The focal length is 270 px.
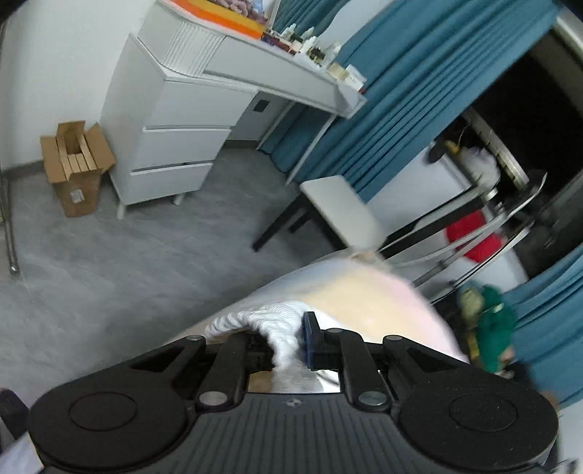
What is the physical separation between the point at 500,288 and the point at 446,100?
1.201 m

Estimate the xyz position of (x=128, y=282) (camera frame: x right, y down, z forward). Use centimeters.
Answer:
(-60.2, 10.5, 86.6)

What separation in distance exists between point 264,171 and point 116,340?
1.406m

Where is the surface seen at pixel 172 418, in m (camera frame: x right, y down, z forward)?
(-0.028, 0.038, 0.050)

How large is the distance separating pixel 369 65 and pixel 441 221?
3.980ft

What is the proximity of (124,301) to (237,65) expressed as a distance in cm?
87.5

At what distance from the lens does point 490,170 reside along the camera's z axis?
1.623 meters

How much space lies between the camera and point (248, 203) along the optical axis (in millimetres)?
1508

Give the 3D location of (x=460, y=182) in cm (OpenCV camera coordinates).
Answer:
(103.2, -43.7, 141.3)

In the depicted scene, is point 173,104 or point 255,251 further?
point 255,251

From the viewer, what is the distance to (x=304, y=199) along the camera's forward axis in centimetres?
112.1

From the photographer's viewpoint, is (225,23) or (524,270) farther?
(524,270)

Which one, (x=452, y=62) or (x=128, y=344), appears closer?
(x=128, y=344)

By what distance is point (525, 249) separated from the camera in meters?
1.267

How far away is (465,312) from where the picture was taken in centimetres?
123.4

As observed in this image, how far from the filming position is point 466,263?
141.9cm

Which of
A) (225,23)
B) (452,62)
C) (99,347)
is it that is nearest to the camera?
(225,23)

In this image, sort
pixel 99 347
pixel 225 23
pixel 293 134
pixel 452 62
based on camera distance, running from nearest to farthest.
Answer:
pixel 225 23 < pixel 99 347 < pixel 452 62 < pixel 293 134

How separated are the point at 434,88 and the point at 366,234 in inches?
40.22

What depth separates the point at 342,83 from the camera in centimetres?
114.5

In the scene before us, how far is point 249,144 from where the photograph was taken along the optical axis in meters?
1.824

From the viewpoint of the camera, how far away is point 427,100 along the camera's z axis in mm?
1284

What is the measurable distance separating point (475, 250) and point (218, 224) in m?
1.273
